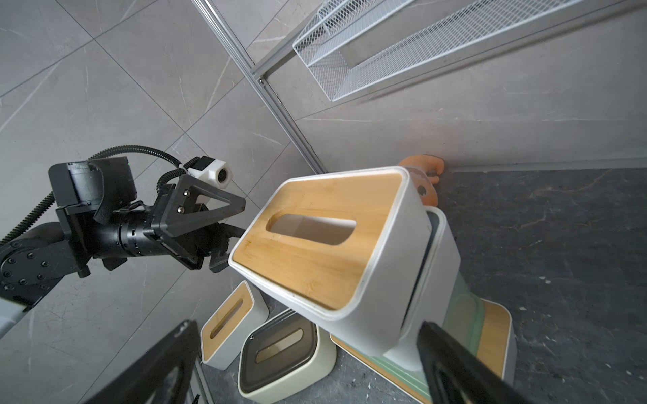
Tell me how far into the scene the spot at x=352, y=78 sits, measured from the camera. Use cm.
48.0 cm
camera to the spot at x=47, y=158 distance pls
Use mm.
486 mm
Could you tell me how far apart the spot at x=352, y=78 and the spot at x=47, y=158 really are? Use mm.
673 mm
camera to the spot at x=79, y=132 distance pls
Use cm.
51.4 cm
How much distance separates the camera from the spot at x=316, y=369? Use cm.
39.1 cm
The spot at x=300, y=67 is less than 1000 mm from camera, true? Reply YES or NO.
YES
